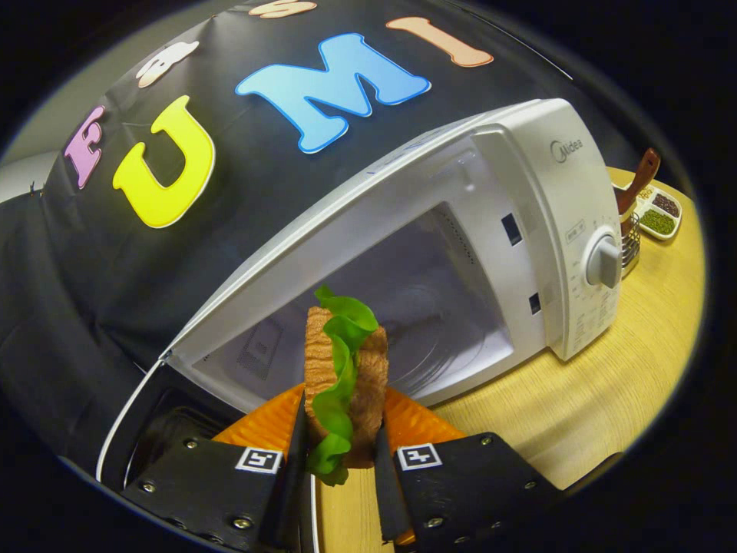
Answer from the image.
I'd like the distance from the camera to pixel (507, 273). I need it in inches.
6.0

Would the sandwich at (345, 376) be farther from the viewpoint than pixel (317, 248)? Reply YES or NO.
NO

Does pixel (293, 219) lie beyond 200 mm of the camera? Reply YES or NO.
YES

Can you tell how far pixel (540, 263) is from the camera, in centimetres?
14.6

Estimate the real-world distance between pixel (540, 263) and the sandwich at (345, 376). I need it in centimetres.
15.4

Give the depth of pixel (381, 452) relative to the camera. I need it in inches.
3.0

